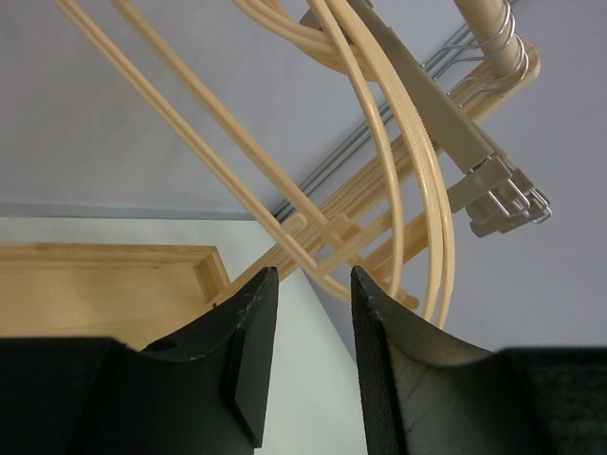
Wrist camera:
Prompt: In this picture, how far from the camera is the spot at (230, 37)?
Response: Depth: 0.502 m.

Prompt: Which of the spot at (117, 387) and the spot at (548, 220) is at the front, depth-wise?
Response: The spot at (117, 387), I think.

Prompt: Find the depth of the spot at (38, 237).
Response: The camera is 0.528 m from the spot at (38, 237).

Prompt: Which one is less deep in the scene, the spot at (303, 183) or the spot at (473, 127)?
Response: The spot at (473, 127), it seems.

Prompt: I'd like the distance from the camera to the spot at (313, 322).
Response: Approximately 0.832 m.

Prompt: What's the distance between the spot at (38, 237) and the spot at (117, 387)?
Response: I get 0.614 m.

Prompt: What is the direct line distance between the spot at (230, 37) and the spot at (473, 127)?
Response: Around 0.360 m.

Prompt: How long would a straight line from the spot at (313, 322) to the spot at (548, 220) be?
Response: They're about 0.512 m apart.

